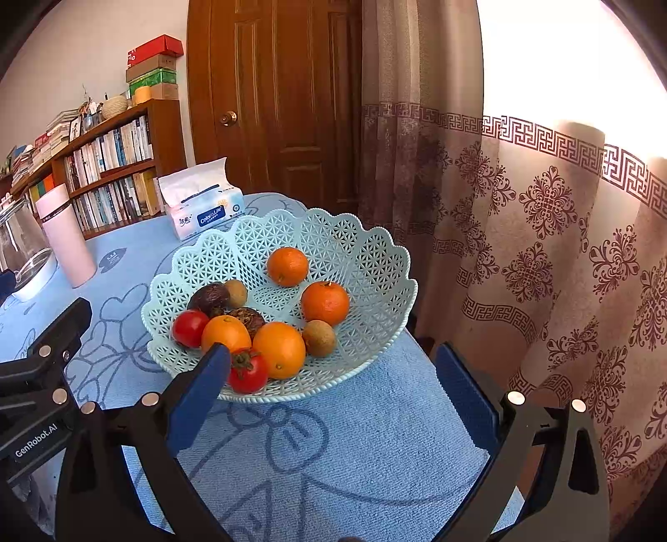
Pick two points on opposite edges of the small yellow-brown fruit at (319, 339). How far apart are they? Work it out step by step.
Physical size: about 2.7 cm
Opposite edges: (313, 320), (325, 356)
Size in pixels = sqrt((325 - 313)^2 + (356 - 320)^2) = 38 px
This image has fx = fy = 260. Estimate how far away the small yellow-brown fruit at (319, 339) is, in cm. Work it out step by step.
Depth = focal length * physical size / size in pixels = 260 * 2.7 / 38 = 18.5 cm
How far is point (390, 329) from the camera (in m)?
0.158
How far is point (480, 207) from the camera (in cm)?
51.9
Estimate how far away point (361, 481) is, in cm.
11.0
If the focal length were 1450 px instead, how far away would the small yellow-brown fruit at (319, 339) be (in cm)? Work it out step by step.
Depth = focal length * physical size / size in pixels = 1450 * 2.7 / 38 = 103.0 cm
